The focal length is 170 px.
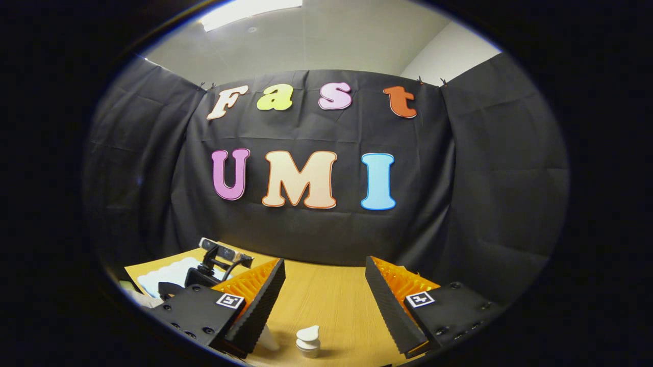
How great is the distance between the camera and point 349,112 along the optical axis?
80.9cm

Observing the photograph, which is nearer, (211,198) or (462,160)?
(462,160)

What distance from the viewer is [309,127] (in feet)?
2.680

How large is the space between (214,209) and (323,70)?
1.281 metres

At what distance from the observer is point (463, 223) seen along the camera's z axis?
57.4cm

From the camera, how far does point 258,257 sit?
30.16 inches

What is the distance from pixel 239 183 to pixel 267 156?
229mm

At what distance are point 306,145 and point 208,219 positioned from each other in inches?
32.01

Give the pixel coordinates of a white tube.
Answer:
(266, 338)

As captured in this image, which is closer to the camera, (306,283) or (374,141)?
(306,283)

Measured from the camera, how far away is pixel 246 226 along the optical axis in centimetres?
79.5

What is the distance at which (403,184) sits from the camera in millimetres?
734

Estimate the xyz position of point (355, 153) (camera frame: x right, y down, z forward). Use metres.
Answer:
(0.141, -0.198, 0.788)

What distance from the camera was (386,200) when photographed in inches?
29.18

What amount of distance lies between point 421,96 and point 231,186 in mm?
1340

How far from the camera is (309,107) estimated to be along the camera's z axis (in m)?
0.832

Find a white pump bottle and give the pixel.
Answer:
(307,340)

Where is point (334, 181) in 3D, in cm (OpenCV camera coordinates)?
(3.5, -3.7, 78.1)

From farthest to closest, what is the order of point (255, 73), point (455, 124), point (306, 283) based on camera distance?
point (255, 73)
point (455, 124)
point (306, 283)
